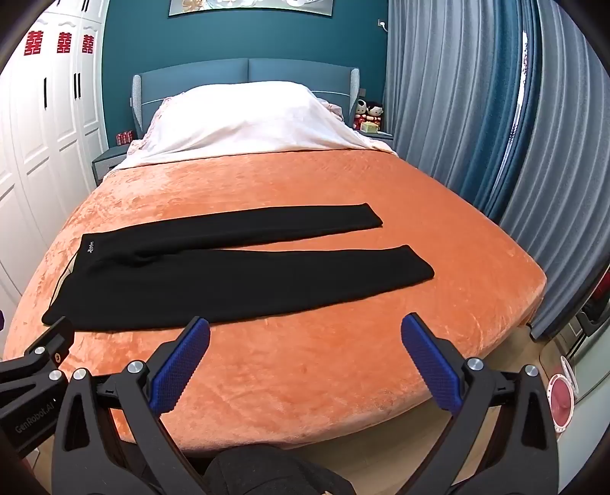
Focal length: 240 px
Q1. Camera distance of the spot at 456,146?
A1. 130.7 cm or so.

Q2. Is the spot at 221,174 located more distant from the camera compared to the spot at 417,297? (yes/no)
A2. yes

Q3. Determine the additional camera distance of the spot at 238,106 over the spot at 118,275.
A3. The spot at 238,106 sits 67.6 cm further back.

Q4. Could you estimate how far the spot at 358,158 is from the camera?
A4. Its depth is about 118.0 cm.

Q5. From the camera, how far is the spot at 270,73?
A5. The camera is 149.6 cm from the spot at 270,73.

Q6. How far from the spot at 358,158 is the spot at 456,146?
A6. Around 84.9 cm, point to point.

